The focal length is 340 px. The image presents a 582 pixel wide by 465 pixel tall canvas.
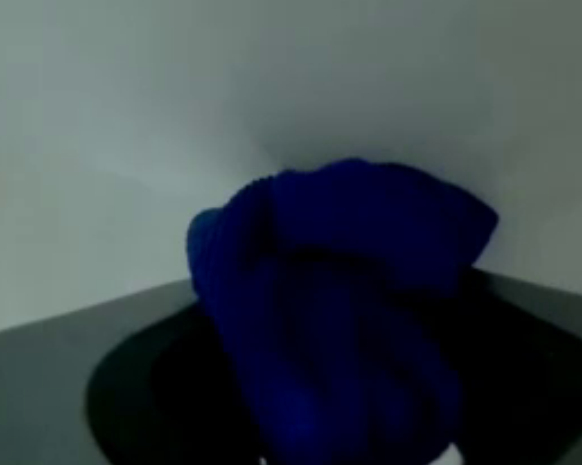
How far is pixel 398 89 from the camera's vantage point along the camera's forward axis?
8.8cm

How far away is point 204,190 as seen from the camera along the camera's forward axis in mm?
111

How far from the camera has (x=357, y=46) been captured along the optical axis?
0.083 m

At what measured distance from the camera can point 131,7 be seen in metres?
0.081

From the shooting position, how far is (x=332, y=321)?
3.39 inches

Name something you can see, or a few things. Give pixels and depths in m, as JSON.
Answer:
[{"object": "blue cloth", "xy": [344, 312], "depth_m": 0.088}]

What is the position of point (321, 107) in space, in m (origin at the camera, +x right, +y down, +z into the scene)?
(0.008, -0.035, 0.093)

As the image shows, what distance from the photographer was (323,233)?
99mm

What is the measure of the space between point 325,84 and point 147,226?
77 millimetres

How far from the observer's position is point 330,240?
0.099 meters

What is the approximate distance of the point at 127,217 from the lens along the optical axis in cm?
11.8

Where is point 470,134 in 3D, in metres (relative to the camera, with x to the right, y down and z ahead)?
(0.053, -0.026, 0.090)
